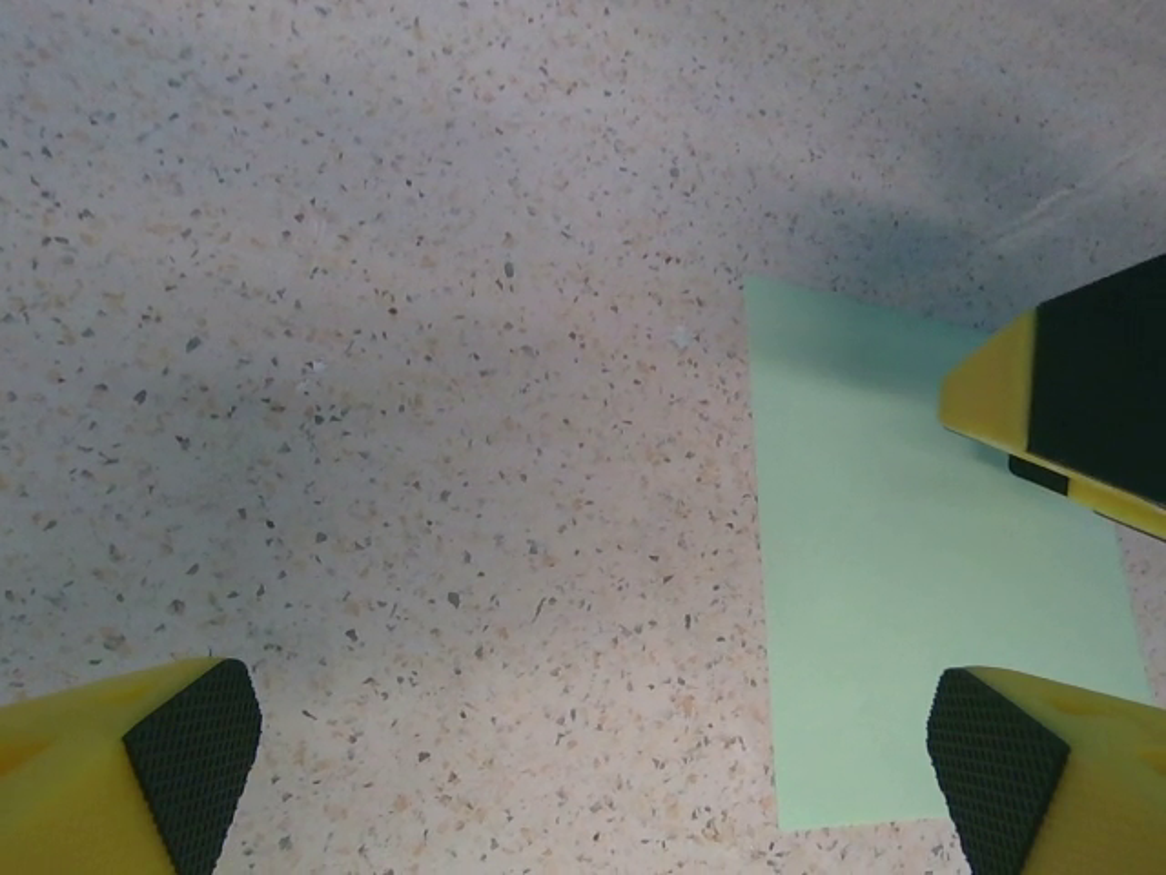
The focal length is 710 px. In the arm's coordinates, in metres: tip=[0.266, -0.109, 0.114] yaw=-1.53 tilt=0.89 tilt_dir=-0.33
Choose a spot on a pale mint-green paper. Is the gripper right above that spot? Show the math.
Pale mint-green paper: at (917, 564)
Where the gripper would land: (429, 688)
Offset right in the picture ≈ 0.177 m
Offset up in the picture ≈ 0.044 m
Picture right, in the arm's axes = (cos(yaw), sin(yaw)) = (cos(-1.53), sin(-1.53)) = (0.041, -0.999)
Picture up, in the arm's axes = (-sin(yaw), cos(yaw)) = (0.999, 0.041)
Move = offset right × picture right + offset up × picture up = 0.177 × (0.041, -0.999) + 0.044 × (0.999, 0.041) = (0.051, -0.175) m
New position = tip + move = (0.266, -0.109) + (0.051, -0.175) = (0.317, -0.284) m
Distance to move = √(0.051² + (-0.175)²) = 0.182 m
Lined up (within 0.02 m)? 0.182 ≥ 0.02, so no
